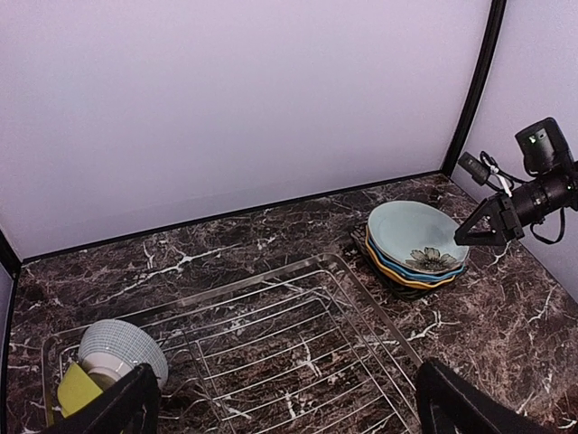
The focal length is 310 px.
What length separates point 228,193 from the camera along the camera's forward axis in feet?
2.061

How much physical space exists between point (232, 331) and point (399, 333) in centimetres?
25.9

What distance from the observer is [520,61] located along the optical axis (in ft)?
1.842

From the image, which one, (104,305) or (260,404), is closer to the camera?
(260,404)

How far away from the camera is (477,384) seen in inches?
14.42

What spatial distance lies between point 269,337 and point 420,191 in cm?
55.5

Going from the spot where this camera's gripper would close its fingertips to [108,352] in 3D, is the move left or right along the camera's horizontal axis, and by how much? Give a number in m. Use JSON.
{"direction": "left", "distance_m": 0.178}

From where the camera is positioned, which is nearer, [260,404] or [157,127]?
[260,404]

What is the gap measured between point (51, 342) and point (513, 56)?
3.832 ft

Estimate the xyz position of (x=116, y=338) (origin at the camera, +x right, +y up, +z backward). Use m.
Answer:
(-0.172, -0.125, -0.276)

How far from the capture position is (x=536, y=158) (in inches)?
12.57

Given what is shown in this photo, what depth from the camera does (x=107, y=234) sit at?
22.11 inches

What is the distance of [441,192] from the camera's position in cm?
76.0

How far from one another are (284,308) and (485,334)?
359 mm

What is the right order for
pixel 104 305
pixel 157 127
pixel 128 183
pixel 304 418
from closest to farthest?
pixel 304 418, pixel 104 305, pixel 157 127, pixel 128 183

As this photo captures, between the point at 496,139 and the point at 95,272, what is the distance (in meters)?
1.016

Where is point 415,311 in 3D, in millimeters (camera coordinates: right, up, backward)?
(227, -158, -476)

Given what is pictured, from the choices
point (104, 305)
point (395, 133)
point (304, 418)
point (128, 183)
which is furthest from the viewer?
point (395, 133)

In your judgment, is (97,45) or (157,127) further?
(157,127)

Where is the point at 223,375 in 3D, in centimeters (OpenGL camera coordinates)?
(-7.9, -21.3, -37.8)

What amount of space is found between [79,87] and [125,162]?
15.9 cm

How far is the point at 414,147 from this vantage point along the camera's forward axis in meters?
0.774

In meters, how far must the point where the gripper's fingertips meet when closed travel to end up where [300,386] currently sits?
0.331

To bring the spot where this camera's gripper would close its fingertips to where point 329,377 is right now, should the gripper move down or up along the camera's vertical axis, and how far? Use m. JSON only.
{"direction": "down", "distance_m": 0.165}

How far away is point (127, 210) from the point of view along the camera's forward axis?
55.2cm

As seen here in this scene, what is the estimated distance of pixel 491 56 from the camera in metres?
0.632

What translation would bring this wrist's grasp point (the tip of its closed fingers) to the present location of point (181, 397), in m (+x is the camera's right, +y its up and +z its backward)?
(-0.133, -0.181, -0.255)
